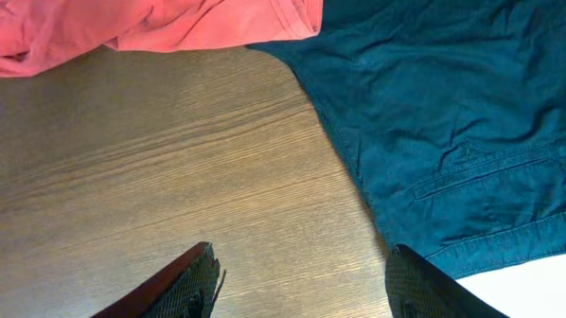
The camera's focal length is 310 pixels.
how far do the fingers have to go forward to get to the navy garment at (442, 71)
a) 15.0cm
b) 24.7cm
b) 24.7cm
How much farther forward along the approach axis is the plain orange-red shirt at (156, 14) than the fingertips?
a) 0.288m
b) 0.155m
a) 0.288m
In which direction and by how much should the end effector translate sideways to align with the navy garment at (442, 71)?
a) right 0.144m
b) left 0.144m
a) right 0.144m
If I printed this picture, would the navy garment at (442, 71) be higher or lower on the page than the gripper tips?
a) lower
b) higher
b) higher
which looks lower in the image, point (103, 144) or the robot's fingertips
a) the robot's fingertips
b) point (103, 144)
a) the robot's fingertips
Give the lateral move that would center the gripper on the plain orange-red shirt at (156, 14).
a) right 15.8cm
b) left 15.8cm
b) left 15.8cm
